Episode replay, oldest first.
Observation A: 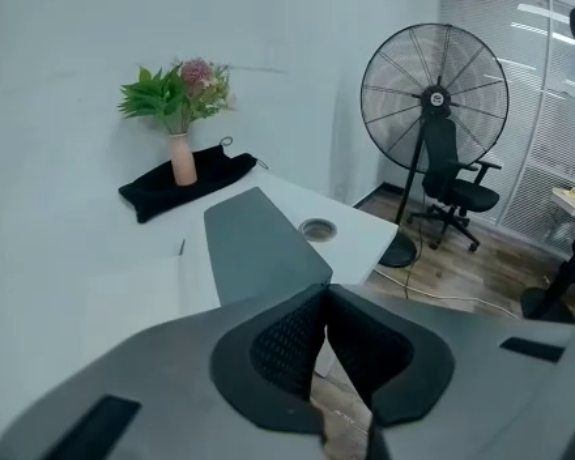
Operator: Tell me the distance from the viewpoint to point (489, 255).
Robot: 43.6 inches
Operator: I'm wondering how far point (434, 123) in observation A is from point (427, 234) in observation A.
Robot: 37.3 inches
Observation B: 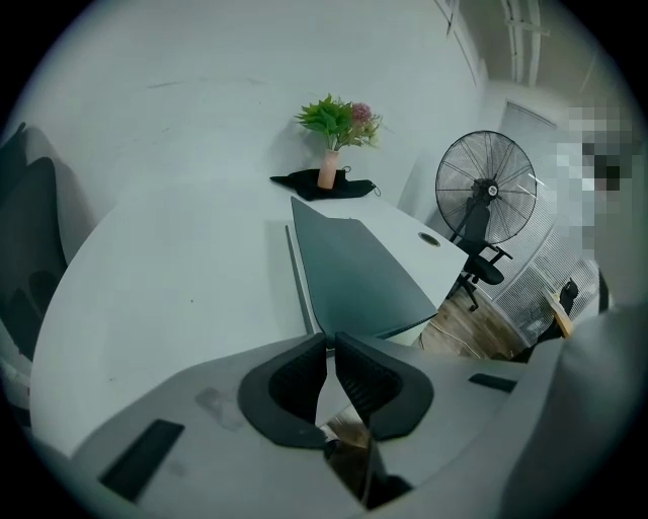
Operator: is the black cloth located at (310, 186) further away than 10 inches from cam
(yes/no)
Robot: Yes
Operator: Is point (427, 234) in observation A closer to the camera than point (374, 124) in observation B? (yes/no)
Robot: No
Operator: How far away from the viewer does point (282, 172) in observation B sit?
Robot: 19.3 inches
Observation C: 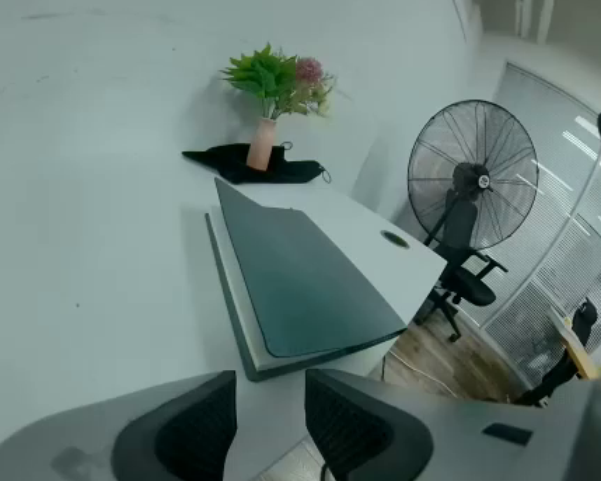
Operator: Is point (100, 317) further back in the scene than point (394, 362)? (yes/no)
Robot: No
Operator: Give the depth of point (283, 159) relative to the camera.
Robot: 26.4 inches
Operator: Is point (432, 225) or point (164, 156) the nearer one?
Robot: Point (164, 156)
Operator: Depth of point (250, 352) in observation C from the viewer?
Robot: 4.4 inches
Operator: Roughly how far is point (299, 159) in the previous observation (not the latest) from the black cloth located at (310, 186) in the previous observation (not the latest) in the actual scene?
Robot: 7.5 inches
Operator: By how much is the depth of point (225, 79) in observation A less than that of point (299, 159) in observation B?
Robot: 4.6 inches
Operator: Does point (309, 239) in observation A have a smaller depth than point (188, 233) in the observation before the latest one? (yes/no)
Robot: No
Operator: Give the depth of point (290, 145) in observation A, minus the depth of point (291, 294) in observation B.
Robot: 26.5 inches
